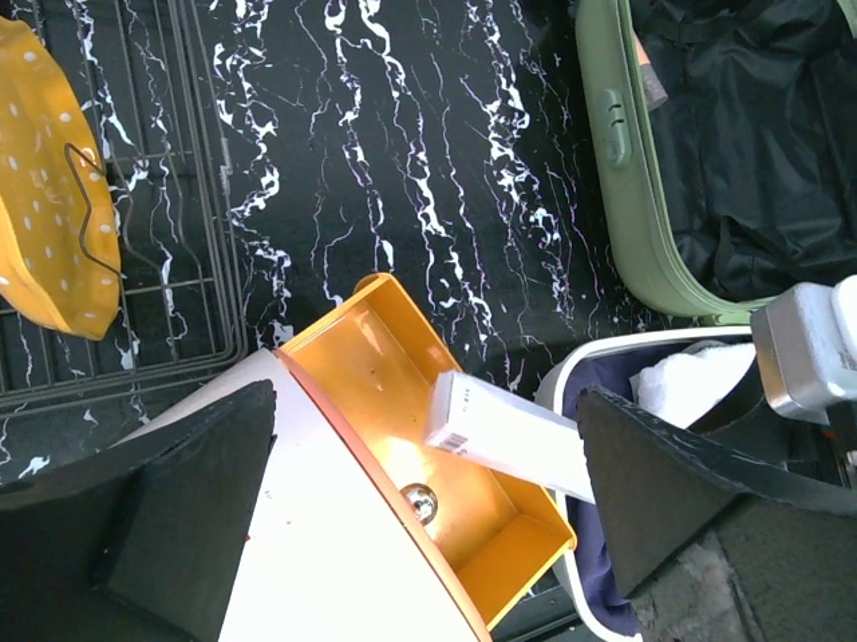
With respect to the fingers, the yellow dotted dish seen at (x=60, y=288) is located on the left.
Counting only the direction the gripper points, the yellow dotted dish is ahead of the jaw tips by 15.2 centimetres.
